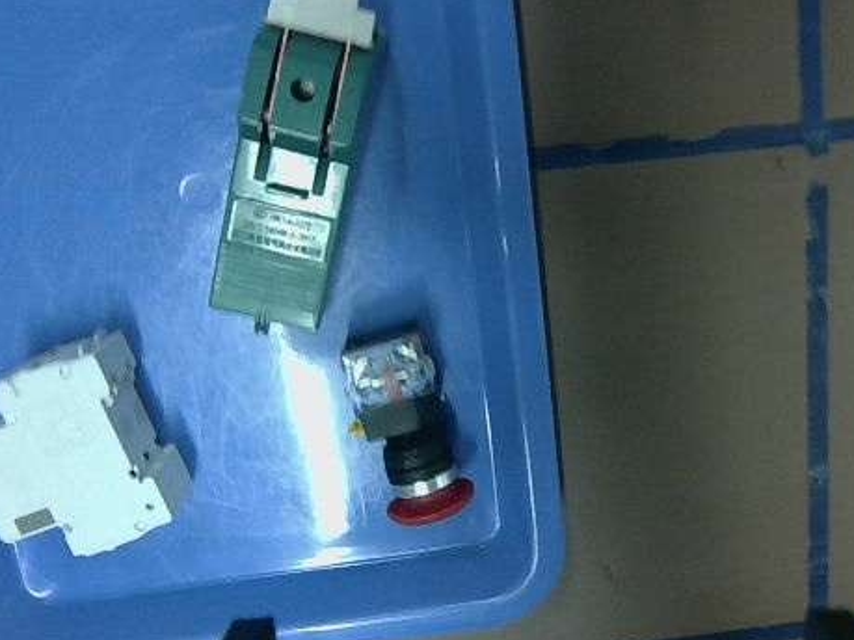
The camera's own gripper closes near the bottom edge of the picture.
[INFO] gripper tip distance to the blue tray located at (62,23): 11.2 inches
